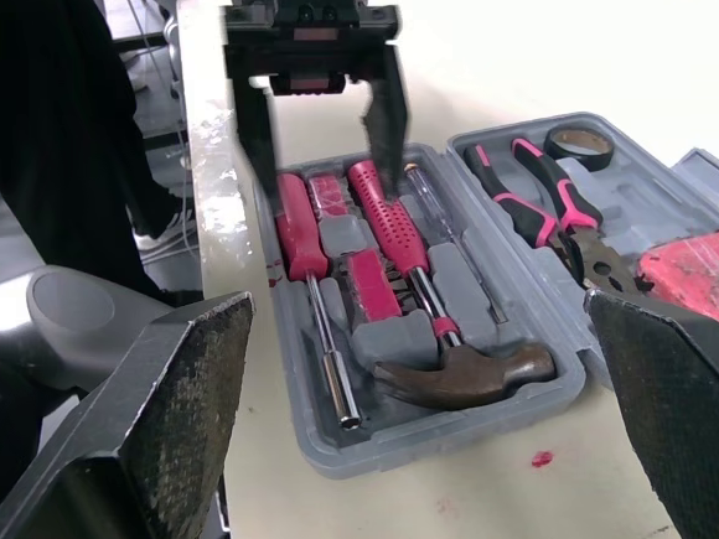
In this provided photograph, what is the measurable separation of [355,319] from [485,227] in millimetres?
88

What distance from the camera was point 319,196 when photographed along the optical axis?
0.295 meters

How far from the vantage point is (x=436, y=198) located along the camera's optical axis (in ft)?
0.954

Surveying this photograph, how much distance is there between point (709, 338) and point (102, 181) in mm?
960

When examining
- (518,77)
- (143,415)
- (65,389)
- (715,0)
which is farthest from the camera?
(715,0)

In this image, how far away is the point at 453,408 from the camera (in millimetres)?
196

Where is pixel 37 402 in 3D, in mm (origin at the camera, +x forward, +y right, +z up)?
(313, -206, -85)

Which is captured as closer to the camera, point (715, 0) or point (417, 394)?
point (417, 394)

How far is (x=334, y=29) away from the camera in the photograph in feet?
0.656

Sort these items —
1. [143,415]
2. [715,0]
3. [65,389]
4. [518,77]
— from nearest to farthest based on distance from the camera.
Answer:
[143,415], [65,389], [518,77], [715,0]

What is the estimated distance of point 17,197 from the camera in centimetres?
82.6

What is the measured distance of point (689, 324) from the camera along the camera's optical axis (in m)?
0.070

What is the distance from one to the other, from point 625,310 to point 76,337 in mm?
348

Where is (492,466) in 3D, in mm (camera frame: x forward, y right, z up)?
(187, 52, -77)

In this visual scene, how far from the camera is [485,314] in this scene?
0.227 m

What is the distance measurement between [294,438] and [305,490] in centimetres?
2.3

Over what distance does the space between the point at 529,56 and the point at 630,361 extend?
1.457ft

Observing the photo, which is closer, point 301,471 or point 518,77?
point 301,471

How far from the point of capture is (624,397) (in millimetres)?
87

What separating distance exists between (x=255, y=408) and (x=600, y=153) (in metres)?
0.256

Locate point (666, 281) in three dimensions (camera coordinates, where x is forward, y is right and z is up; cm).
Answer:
(22.7, 14.8, -0.6)

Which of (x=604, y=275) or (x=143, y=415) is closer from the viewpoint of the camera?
(x=143, y=415)

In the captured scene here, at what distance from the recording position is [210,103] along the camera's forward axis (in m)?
0.435
